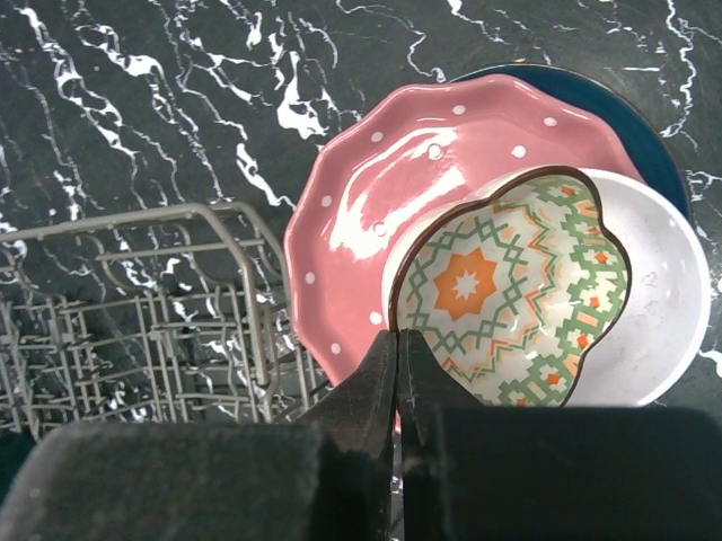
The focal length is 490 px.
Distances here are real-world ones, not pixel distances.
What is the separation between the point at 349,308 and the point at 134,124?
241 millimetres

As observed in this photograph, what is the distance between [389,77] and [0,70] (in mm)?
353

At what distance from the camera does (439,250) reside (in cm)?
15.7

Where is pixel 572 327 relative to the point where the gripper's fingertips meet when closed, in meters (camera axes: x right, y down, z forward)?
(0.071, 0.001, 0.021)

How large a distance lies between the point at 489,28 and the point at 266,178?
0.17m

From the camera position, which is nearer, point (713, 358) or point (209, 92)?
point (713, 358)

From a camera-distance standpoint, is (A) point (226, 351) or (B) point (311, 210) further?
(A) point (226, 351)

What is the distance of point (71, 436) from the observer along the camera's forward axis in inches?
1.36

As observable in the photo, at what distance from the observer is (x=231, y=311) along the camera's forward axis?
383 millimetres

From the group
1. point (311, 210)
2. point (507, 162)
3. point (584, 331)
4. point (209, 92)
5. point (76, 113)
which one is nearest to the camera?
point (584, 331)

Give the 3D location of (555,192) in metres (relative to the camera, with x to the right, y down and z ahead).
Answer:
(0.064, -0.026, 0.155)

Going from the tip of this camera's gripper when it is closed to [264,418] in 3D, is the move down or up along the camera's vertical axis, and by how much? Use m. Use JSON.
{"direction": "down", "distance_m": 0.096}

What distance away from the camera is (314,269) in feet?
0.92

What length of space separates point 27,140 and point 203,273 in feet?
0.68

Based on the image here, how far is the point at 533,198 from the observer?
15.7 centimetres

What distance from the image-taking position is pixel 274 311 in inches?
14.24

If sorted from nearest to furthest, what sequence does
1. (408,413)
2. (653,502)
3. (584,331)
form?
(653,502) < (408,413) < (584,331)

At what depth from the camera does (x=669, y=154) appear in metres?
0.22

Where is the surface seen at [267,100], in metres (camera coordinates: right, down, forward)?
(-0.063, -0.116, 0.342)

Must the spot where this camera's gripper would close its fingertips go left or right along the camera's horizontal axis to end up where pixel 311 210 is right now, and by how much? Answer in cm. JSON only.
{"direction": "left", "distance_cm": 3.2}

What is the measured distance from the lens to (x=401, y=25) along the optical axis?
29.6cm

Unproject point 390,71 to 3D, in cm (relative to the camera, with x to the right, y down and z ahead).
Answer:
(1.9, -12.4, 30.4)

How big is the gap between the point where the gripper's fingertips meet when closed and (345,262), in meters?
0.13

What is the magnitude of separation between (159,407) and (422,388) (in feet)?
1.27

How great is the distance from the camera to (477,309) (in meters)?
0.17

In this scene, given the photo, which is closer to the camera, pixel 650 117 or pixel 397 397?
pixel 397 397
